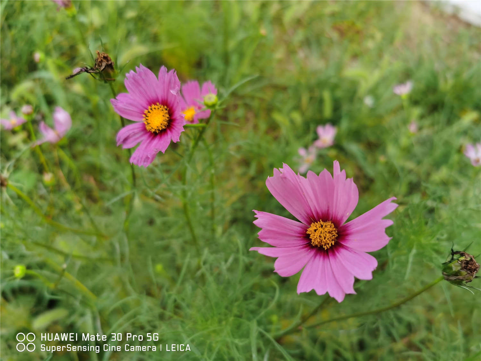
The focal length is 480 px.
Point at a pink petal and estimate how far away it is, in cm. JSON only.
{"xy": [343, 196], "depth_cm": 23.7}
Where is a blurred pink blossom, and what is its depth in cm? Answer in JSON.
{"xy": [57, 126], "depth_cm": 36.9}
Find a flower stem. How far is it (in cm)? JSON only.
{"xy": [364, 313], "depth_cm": 27.0}
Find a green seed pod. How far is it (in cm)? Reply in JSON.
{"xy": [460, 268], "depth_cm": 22.0}
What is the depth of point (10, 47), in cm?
42.7
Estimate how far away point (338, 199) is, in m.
0.241
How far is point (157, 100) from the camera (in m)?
0.262
